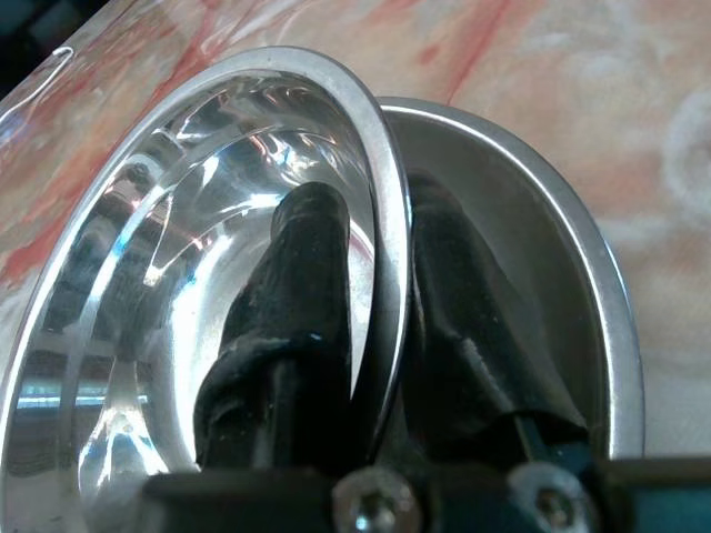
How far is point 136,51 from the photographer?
0.479 meters

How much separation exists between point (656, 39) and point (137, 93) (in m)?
0.402

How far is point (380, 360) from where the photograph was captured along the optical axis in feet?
0.210

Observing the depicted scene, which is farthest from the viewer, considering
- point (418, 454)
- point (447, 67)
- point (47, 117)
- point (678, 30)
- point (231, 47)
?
point (47, 117)

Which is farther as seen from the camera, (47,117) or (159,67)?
(47,117)

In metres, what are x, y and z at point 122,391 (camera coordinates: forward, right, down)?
(0.153, -0.079, 0.045)

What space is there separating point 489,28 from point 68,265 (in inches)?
7.78

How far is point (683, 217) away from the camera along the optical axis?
11.2 cm

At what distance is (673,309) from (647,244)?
19 mm

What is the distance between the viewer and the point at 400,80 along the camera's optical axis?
0.690ft

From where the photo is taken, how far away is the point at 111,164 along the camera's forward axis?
0.493 ft

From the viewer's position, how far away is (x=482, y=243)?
6.9 centimetres

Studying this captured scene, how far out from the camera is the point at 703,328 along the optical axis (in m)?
0.095

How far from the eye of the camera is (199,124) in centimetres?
14.2

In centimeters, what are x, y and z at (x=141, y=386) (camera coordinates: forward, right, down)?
(15.3, -7.2, 4.3)

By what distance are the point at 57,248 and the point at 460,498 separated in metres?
0.161

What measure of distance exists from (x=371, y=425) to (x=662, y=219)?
0.319 feet

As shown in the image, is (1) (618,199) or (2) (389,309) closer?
(2) (389,309)

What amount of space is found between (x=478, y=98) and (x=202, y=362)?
141mm

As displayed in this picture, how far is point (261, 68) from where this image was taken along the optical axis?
113 millimetres

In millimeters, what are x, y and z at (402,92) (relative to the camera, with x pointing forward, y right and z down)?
(202, 23, -76)

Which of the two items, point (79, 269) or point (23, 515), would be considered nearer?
point (23, 515)

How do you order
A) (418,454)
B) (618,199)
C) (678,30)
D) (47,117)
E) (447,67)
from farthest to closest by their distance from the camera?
(47,117) > (447,67) > (678,30) > (618,199) > (418,454)
